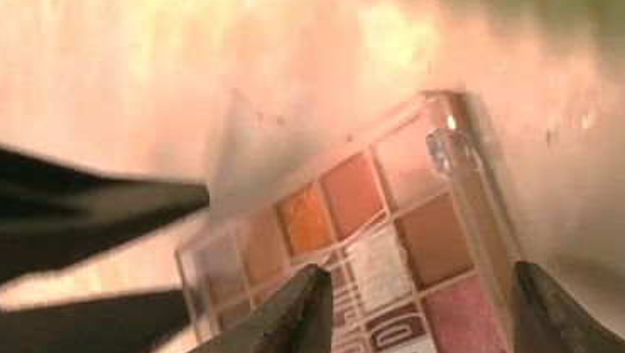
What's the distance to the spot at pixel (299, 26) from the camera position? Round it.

I'd say 8 in.

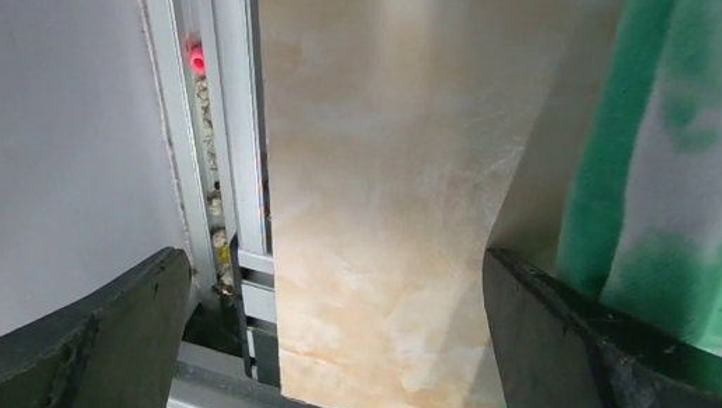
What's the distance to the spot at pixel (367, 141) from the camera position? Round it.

I'd say 5 in.

